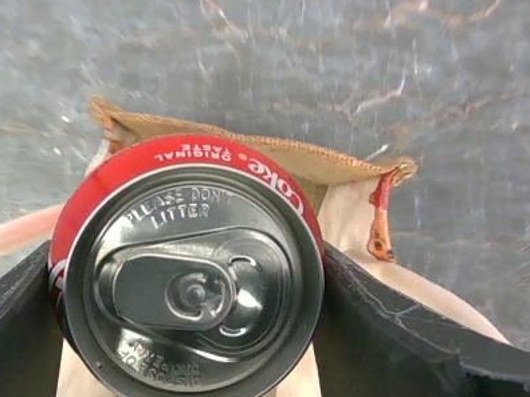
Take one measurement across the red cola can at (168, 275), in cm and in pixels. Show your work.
Actual size ≈ 6.1 cm
Edges: (50, 275), (322, 275)
Apparent size = 322 − 50 = 272 px
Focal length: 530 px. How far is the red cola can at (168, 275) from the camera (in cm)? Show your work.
Distance = focal length × actual size / apparent size = 530 × 6.1 / 272 = 11.9 cm
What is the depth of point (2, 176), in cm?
38.4
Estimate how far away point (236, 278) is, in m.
0.115
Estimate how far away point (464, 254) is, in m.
0.356
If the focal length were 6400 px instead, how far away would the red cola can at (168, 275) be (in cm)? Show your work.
Distance = focal length × actual size / apparent size = 6400 × 6.1 / 272 = 143.5 cm
